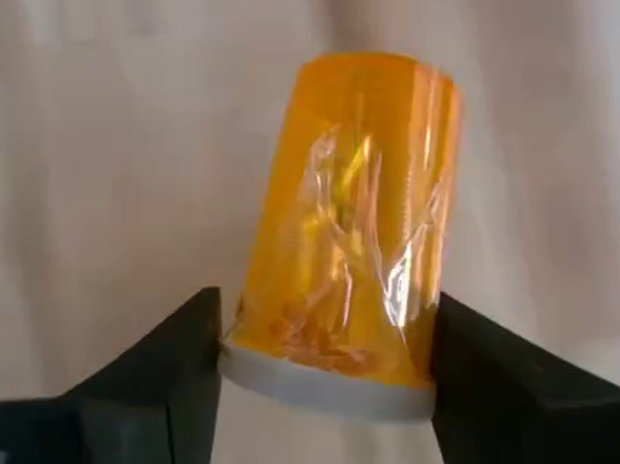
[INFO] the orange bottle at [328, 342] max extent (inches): 2.6
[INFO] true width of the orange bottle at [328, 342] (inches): 1.4
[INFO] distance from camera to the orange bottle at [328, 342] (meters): 0.079
